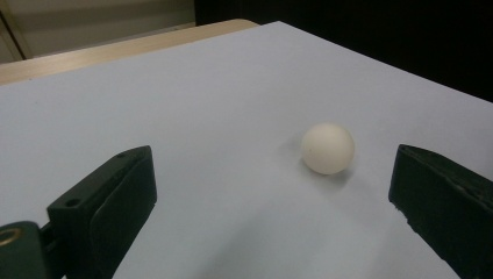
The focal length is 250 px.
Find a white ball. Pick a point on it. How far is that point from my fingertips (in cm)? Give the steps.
Where the fingertips would meet: pixel (268, 156), depth ~ 11.4 cm
White ball: pixel (327, 143), depth ~ 18.1 cm
Ahead = object depth - fingertip depth = 18.1 - 11.4 = 6.7 cm
Right of the fingertips ~ 4.8 cm
Down from the fingertips ~ -0.5 cm
Distance = sqrt(ahead**2 + right**2 + down**2) = sqrt(6.7**2 + 4.8**2 + (-0.5)**2) = 8.3 cm
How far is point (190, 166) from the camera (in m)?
0.197
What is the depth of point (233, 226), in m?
0.164
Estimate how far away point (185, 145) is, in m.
0.213
